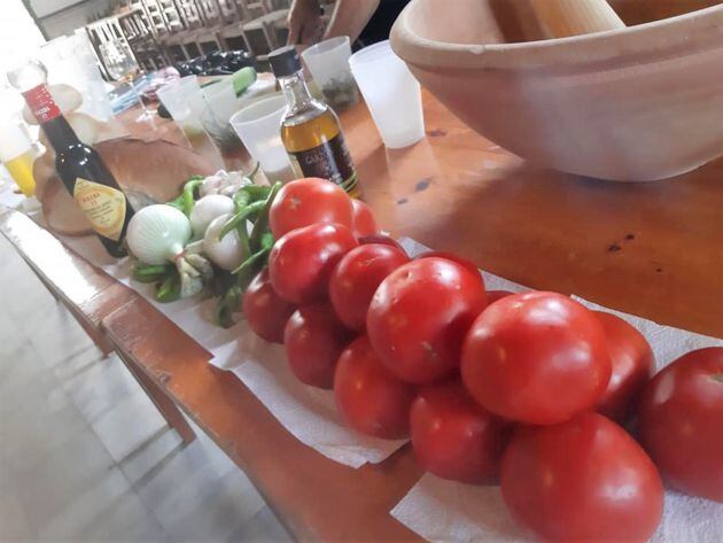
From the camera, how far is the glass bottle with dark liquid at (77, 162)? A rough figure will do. 36 in
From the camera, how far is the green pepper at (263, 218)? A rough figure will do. 32 in
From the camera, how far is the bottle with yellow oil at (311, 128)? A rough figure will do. 34 in
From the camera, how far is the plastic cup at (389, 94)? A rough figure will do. 37 in
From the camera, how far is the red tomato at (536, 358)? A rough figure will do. 21 in
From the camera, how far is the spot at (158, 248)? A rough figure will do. 34 in
